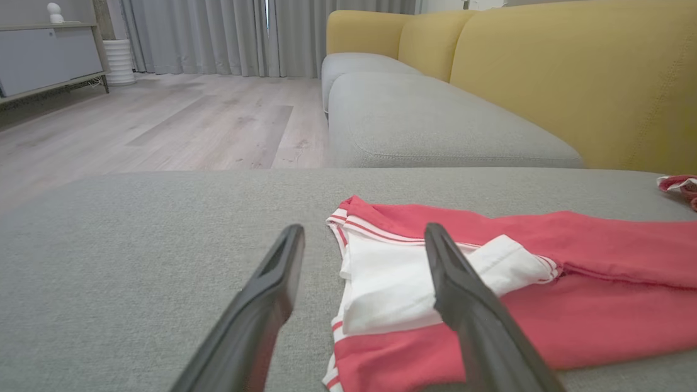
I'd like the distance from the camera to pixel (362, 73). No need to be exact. about 1.4 meters
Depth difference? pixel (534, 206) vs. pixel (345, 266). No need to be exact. about 0.1 meters
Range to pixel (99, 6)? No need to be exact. about 2.5 meters
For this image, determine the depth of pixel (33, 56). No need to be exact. about 1.7 meters
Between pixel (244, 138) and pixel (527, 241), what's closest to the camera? pixel (527, 241)
